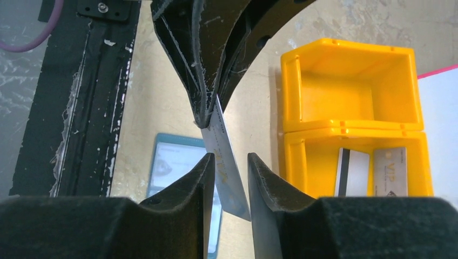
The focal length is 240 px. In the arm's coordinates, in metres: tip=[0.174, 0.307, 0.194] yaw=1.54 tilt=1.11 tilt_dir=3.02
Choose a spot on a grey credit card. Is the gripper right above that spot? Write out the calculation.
Grey credit card: pixel (390, 157)
Spot straight below the gripper: (230, 157)
Offset right in the image ≈ 0.264 m
Offset up in the image ≈ 0.019 m
Image right, in the arm's axes = (cos(yaw), sin(yaw)) = (cos(1.54), sin(1.54)) = (0.031, 1.000)
Image up, in the arm's axes = (-sin(yaw), cos(yaw)) = (-1.000, 0.031)
Move = offset right × image right + offset up × image up = 0.264 × (0.031, 1.000) + 0.019 × (-1.000, 0.031) = (-0.011, 0.265) m
New position = tip + move = (0.174, 0.307) + (-0.011, 0.265) = (0.163, 0.572) m
Distance to move = √((-0.011)² + 0.265²) = 0.265 m
Lined up (within 0.02 m)? 0.265 ≥ 0.02, so no
